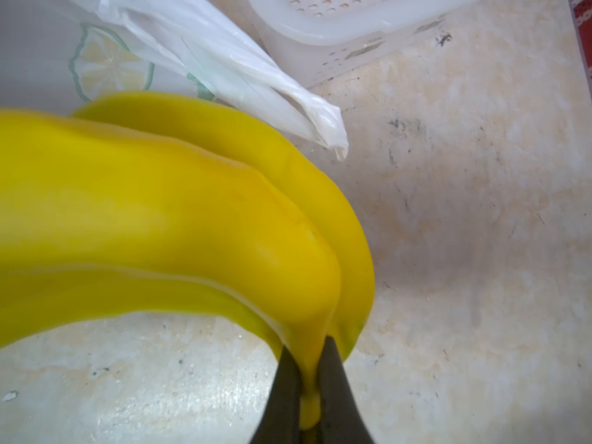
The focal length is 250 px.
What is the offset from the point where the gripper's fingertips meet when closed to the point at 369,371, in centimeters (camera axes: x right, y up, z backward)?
(5.9, -7.0, -11.6)

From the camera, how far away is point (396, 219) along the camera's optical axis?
0.236 meters

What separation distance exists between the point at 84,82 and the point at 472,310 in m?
0.395

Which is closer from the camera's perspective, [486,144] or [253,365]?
[253,365]

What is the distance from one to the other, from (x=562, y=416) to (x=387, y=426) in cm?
18.0

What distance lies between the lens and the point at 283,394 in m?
0.068

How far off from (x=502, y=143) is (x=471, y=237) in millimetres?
114

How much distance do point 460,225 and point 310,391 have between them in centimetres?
23.9

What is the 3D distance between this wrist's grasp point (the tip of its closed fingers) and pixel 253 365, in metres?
0.125

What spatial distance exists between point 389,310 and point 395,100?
0.199 metres

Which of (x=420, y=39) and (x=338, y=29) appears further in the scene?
(x=420, y=39)

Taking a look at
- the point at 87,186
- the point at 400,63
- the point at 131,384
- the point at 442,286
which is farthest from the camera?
the point at 400,63

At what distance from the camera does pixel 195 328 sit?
0.199 meters

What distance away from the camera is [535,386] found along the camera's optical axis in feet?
0.751

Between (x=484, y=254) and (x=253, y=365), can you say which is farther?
(x=484, y=254)

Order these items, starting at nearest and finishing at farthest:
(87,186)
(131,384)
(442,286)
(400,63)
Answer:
(87,186)
(131,384)
(442,286)
(400,63)

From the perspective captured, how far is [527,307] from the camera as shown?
241 mm

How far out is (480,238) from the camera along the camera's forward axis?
0.806ft

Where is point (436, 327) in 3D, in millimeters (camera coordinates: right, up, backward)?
(130, -91, -225)

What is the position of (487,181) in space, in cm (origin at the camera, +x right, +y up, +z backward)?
(20.6, 4.0, -25.8)

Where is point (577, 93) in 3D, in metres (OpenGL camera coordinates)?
(0.358, 0.152, -0.296)

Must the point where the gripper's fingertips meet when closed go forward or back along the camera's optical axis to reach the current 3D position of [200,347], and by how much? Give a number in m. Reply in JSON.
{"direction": "forward", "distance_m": 0.102}

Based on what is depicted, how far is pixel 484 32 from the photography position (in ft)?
0.946

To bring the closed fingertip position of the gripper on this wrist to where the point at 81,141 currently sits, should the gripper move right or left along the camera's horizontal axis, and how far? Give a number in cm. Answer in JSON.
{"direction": "left", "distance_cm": 5.6}

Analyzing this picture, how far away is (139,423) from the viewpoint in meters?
0.185

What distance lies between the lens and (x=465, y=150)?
10.23 inches

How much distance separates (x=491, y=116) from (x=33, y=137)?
1.199 ft
